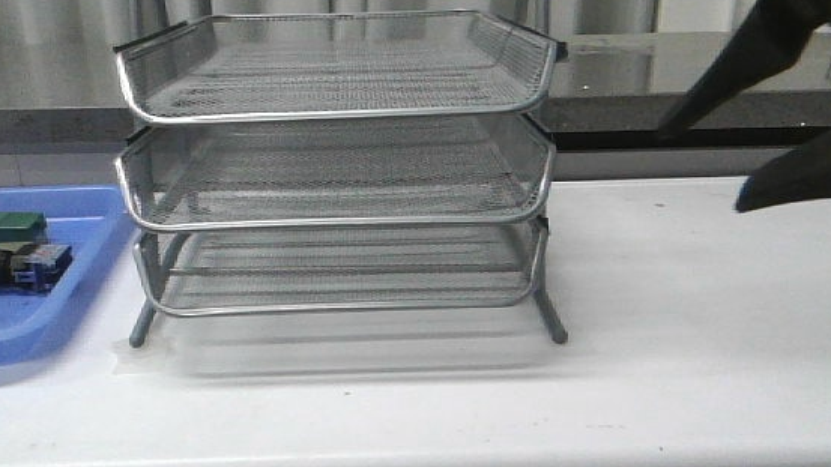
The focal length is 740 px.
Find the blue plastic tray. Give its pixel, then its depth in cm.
(2, 329), 53.7 cm
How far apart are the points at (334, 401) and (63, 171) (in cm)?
54.1
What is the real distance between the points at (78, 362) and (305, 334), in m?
0.15
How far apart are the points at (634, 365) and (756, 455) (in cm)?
9.9
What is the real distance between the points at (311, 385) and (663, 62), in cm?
119.4
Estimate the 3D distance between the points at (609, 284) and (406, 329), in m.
0.18
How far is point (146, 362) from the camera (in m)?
0.48
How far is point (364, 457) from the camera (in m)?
0.39
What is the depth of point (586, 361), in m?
0.48
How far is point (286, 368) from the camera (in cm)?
47.7
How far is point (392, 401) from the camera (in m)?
0.44
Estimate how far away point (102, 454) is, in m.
0.40
